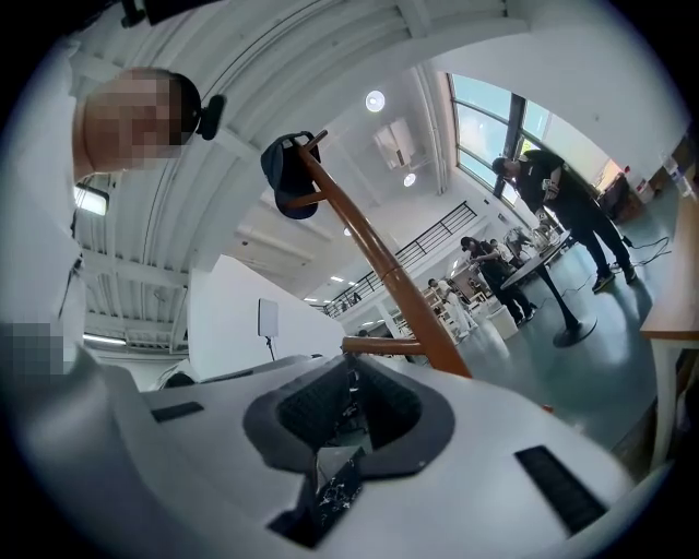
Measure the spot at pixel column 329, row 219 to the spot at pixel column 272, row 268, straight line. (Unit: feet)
about 11.7 ft
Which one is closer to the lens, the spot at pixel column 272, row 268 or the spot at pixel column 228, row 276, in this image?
the spot at pixel column 228, row 276
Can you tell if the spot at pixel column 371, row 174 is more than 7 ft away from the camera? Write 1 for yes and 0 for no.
1
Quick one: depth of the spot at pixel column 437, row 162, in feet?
about 15.2 ft
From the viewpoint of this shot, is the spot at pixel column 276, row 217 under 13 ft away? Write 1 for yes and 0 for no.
0
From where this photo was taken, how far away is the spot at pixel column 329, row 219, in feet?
about 21.8 ft
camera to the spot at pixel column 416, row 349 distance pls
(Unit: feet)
about 0.6 ft
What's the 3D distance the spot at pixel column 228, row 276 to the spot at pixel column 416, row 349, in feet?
about 9.5 ft
